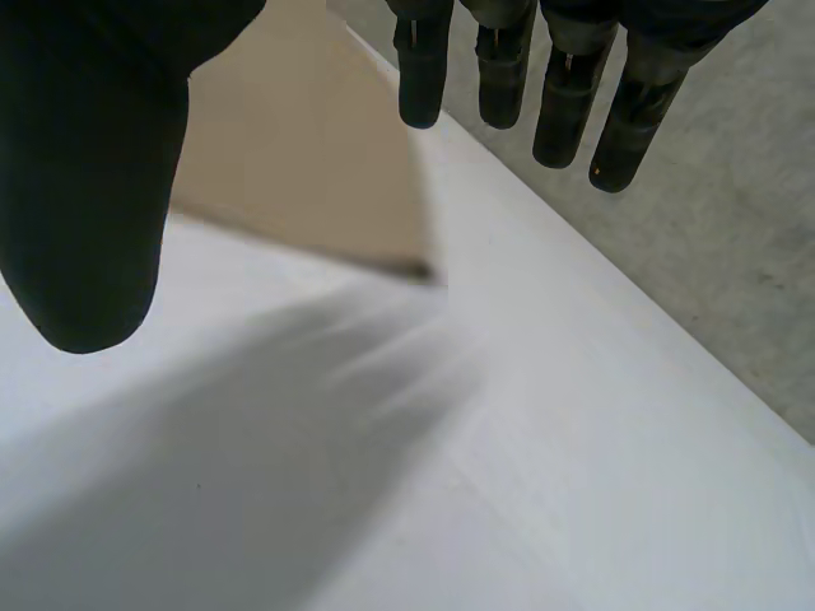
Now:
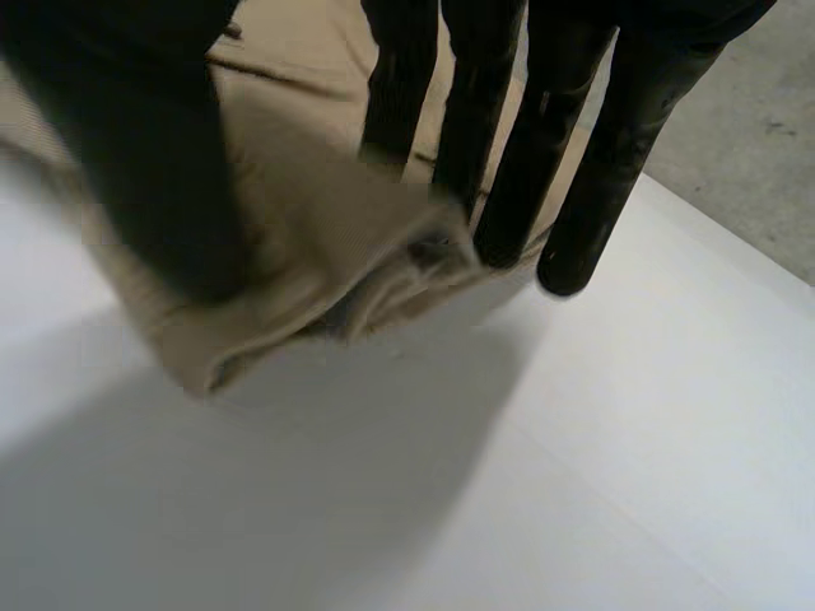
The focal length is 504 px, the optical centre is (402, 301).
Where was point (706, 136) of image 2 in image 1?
[706, 275]
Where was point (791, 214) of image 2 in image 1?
[774, 355]
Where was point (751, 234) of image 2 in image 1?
[738, 366]
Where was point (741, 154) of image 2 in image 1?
[735, 296]
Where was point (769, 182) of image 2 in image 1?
[757, 324]
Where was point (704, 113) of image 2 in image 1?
[707, 256]
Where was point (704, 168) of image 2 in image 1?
[702, 302]
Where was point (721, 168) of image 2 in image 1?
[717, 304]
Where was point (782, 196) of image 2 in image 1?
[767, 338]
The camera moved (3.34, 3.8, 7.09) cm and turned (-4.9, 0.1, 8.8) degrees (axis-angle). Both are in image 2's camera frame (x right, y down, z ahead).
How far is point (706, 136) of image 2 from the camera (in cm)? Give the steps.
Match in image 1: (706, 275)
Lens distortion: small
With the camera's turn undone = (706, 275) rotated by (4.9, -0.1, -8.8) degrees = (698, 185)
Disparity in y = 185 - 136 = 49 px
Pixels from centre = 185 - 301 = -116 px
Depth = (focal length * move down - pixels from centre * move ahead) / disparity = (504 * 3.8 - (-116) * 7.09) / 49 = (1915.2 - (-822.44)) / 49 = 2737.64 / 49 = 55.9 cm
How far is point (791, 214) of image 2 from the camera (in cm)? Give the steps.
Match in image 1: (774, 355)
Lens distortion: small
With the camera's turn undone = (774, 355) rotated by (4.9, -0.1, -8.8) degrees = (773, 255)
Disparity in y = 255 - 214 = 41 px
Pixels from centre = 255 - 301 = -46 px
Depth = (focal length * move down - pixels from centre * move ahead) / disparity = (504 * 3.8 - (-46) * 7.09) / 41 = (1915.2 - (-326.14)) / 41 = 2241.34 / 41 = 54.7 cm
